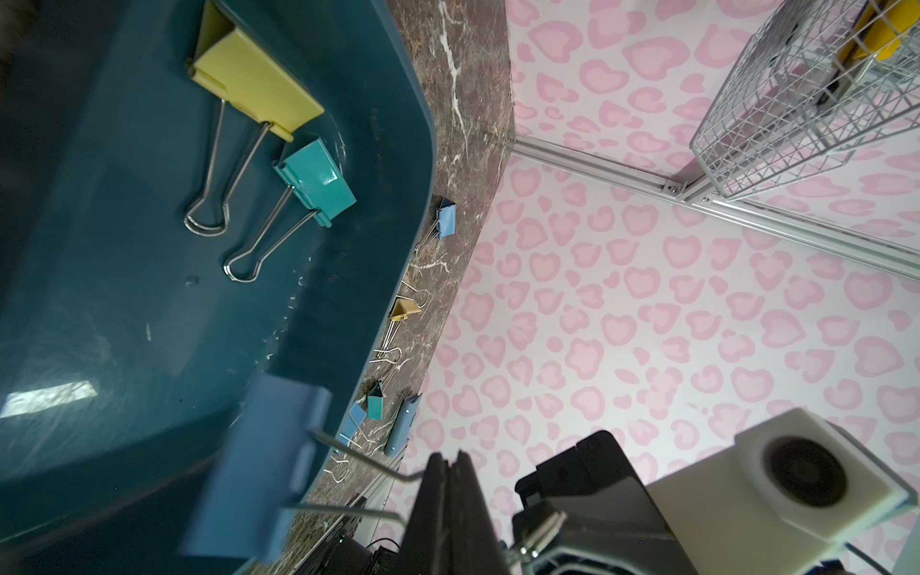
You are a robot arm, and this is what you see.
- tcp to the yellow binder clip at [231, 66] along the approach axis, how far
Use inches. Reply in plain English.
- The forward offset of the yellow binder clip at [231, 66] from the gripper's fingertips along the tool axis is 3.3 in.
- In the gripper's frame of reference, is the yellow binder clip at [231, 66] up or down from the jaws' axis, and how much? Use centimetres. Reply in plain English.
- The up/down move of the end effector in its own frame that lines it up with the yellow binder clip at [231, 66] is 10.3 cm up.
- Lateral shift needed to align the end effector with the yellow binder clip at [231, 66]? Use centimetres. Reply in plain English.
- To be in line with the yellow binder clip at [231, 66], the fingertips should slide 8.3 cm to the left.
